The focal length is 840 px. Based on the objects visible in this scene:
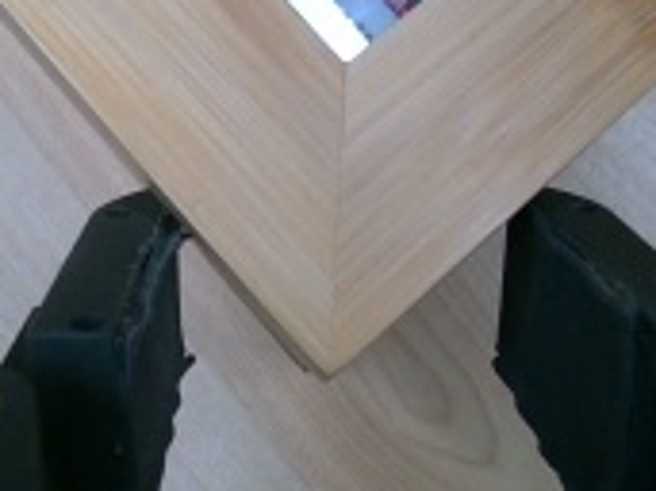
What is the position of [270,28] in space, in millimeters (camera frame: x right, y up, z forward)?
(-6, 24, 90)

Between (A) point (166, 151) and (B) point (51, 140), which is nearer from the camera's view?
(A) point (166, 151)

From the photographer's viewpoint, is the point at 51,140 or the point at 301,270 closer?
the point at 301,270

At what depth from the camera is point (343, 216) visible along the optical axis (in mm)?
89

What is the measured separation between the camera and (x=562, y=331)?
8.6 centimetres

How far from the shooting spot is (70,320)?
0.239 ft

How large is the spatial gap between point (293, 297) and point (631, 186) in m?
0.14

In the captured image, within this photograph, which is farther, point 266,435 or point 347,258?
point 266,435

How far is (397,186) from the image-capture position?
0.295 feet

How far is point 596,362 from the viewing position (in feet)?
0.26

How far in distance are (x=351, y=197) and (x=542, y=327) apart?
2.5 cm

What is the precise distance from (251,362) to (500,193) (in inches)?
4.55

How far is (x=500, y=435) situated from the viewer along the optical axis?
19.5cm

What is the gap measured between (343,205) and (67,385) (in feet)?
0.11

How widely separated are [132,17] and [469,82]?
0.124 ft

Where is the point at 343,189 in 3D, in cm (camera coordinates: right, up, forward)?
(0.1, 0.6, 8.9)

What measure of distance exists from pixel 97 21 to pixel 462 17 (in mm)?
40

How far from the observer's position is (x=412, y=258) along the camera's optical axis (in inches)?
3.51

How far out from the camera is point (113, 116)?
3.46 inches

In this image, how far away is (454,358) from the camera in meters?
0.20

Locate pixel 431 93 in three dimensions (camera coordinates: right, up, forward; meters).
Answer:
(0.011, 0.017, 0.091)
